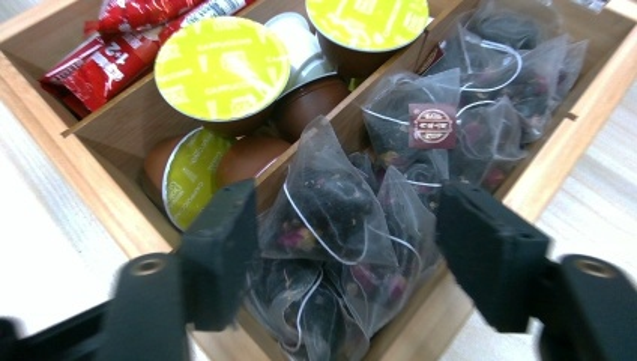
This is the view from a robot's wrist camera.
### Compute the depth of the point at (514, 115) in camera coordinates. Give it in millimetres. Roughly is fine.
About 131 millimeters.

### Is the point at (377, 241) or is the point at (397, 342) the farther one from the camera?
I think the point at (377, 241).

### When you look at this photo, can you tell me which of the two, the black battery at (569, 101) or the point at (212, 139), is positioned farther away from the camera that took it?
I'd need a view that shows the black battery, and this one doesn't.

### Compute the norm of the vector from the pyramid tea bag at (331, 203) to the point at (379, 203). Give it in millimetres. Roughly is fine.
Close to 18 millimeters.

